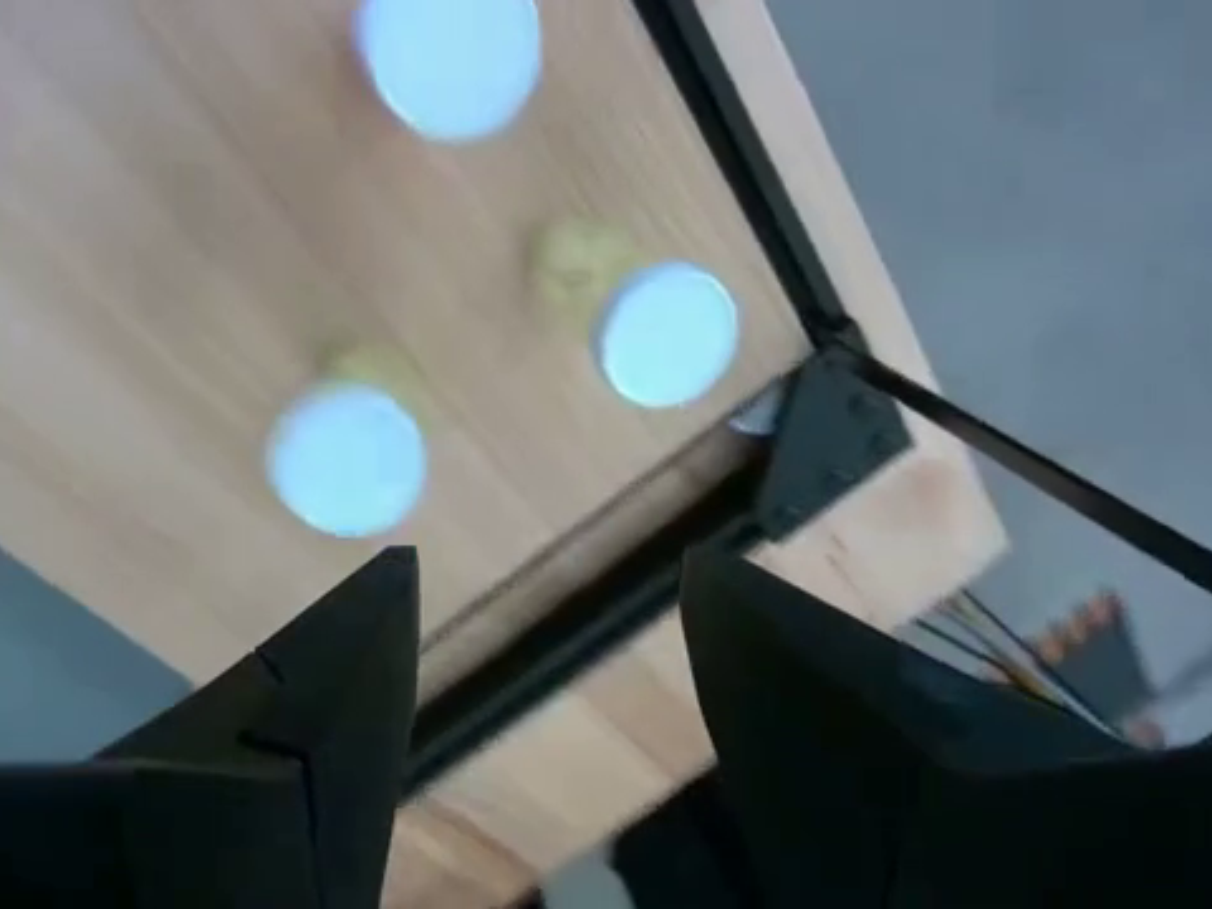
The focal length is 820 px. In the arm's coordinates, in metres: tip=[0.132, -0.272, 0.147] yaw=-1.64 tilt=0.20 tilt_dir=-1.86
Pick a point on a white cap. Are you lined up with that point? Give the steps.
White cap: pixel (450, 51)
Where the gripper would land: (450, 358)
Gap right in the image ≈ -0.009 m
Gap up in the image ≈ 0.067 m
Image right, in the arm's axes = (cos(yaw), sin(yaw)) = (cos(-1.64), sin(-1.64)) = (-0.069, -0.998)
Image up, in the arm's axes = (-sin(yaw), cos(yaw)) = (0.998, -0.069)
Move = gap right × image right + gap up × image up = -0.009 × (-0.069, -0.998) + 0.067 × (0.998, -0.069) = (0.067, 0.004) m
Target = tip + move = (0.132, -0.272) + (0.067, 0.004) = (0.199, -0.268) m
Length of the move = √(0.067² + 0.004²) = 0.067 m
Lined up (within 0.02 m)? 0.067 ≥ 0.02, so no
